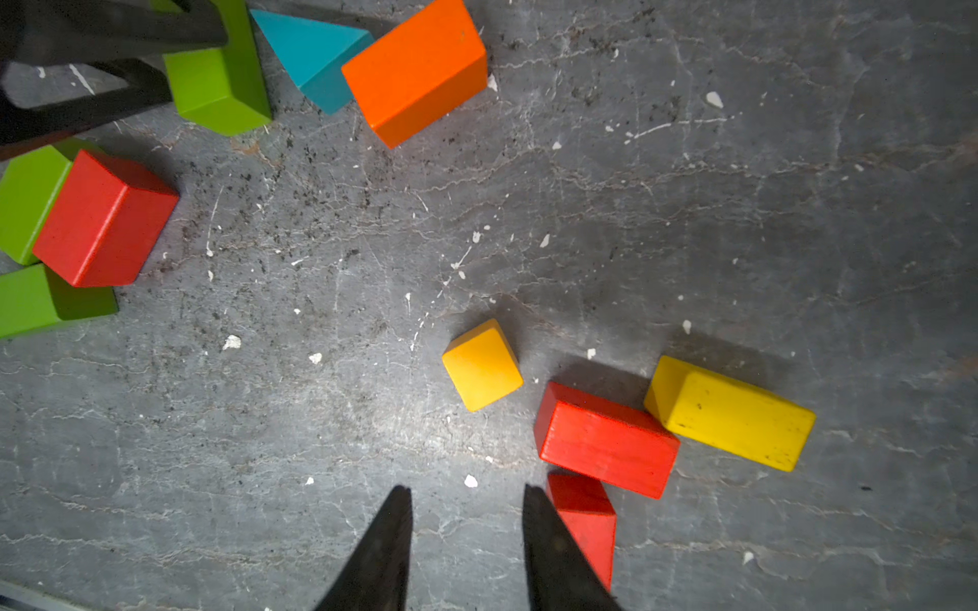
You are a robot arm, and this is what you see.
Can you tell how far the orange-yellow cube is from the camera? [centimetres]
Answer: 16.1
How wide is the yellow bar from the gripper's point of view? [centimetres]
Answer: 3.1
